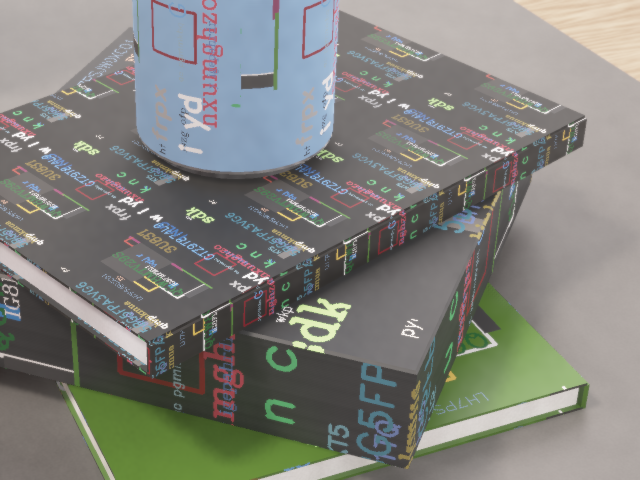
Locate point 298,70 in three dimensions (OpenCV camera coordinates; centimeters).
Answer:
(-0.7, -5.3, 44.2)

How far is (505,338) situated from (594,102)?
20.9 centimetres

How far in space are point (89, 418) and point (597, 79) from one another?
1.104ft

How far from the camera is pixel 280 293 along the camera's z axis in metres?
0.417

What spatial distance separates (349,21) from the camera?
0.569 metres

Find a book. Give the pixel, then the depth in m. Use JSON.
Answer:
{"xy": [259, 238], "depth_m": 0.430}

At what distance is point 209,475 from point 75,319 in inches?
2.34

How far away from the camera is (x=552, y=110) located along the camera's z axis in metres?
0.509

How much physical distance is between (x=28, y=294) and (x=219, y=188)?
69 mm

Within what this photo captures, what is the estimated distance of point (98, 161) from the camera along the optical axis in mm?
466

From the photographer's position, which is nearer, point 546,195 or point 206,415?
point 206,415

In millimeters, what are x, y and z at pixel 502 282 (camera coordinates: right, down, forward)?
(67, 16, 522)

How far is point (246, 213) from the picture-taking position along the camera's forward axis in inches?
17.40

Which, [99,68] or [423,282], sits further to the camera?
[99,68]

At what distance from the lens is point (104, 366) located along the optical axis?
0.435 m

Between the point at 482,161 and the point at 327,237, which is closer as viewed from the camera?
the point at 327,237

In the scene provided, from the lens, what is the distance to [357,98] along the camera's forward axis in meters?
0.512

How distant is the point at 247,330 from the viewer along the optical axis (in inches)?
16.18
